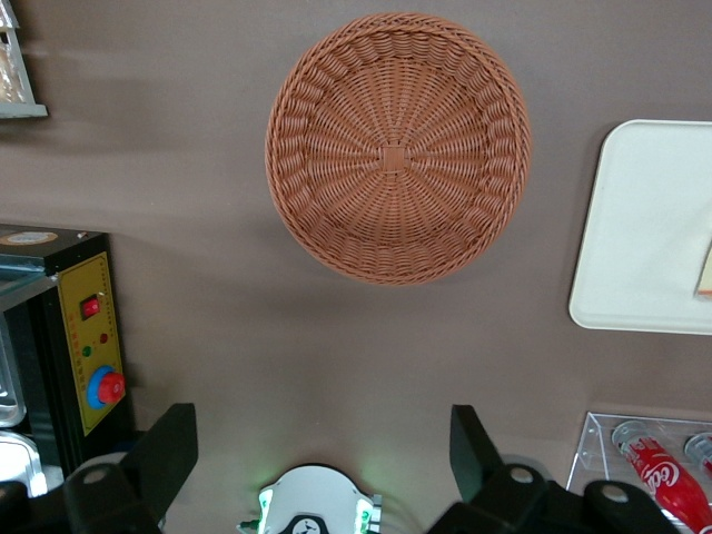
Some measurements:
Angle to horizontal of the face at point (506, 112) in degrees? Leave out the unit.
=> 65
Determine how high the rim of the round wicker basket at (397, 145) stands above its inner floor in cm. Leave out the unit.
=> 4.7
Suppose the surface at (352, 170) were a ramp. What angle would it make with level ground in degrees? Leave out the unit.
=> 1
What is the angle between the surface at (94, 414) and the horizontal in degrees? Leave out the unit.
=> 84
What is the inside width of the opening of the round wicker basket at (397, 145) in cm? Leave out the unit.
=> 27.3
